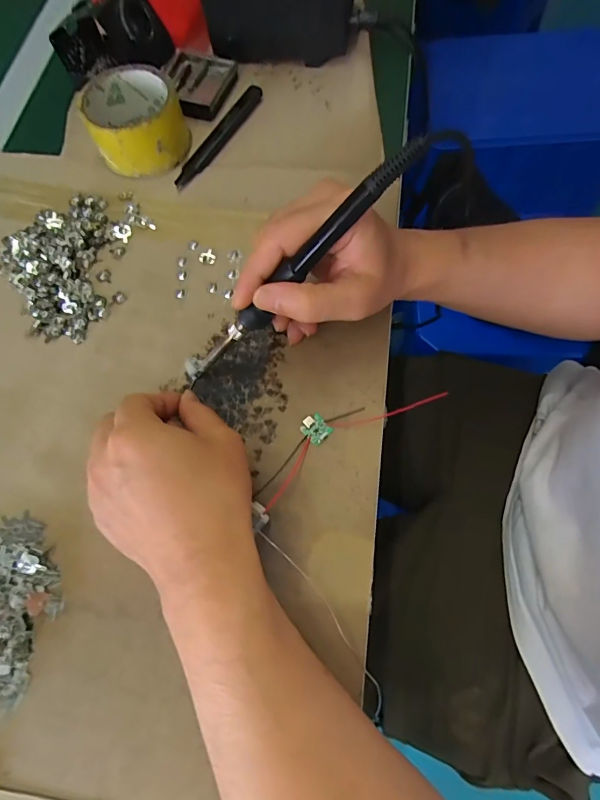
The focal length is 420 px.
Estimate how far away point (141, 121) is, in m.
0.36
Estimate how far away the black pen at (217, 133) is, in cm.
39.8
